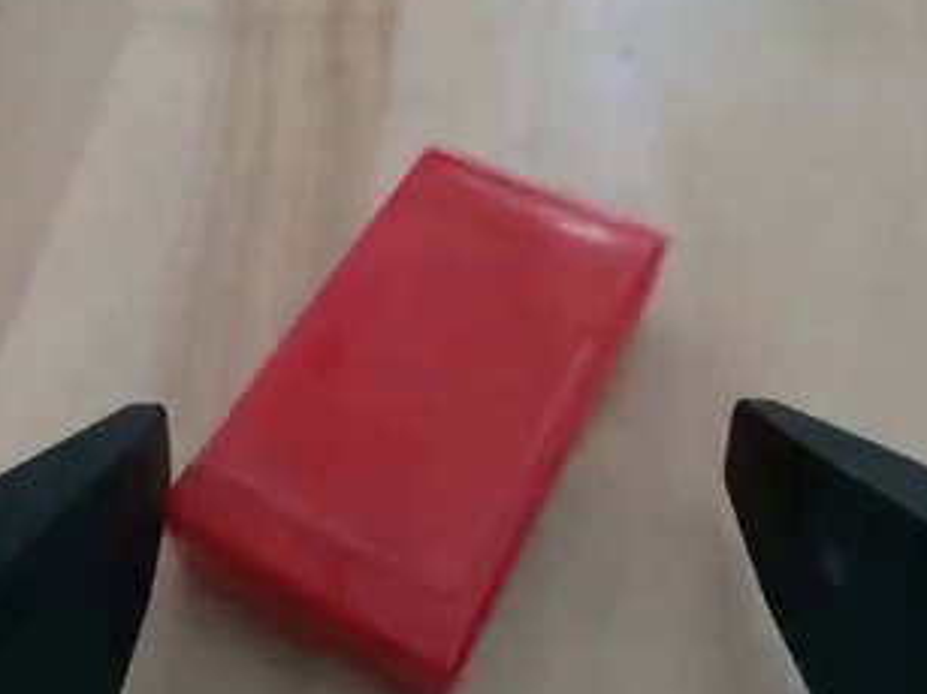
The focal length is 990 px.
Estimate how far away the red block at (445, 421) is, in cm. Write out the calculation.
Actual size: about 3.3 cm
Edge pixels: (286, 342), (553, 475)
Size in the image = sqrt((553 - 286)^2 + (475 - 342)^2) = 298 px
Distance = focal length * actual size / size in the image = 990 * 3.3 / 298 = 11.0 cm
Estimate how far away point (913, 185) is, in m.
0.15
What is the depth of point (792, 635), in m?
0.09
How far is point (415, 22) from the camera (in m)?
0.17
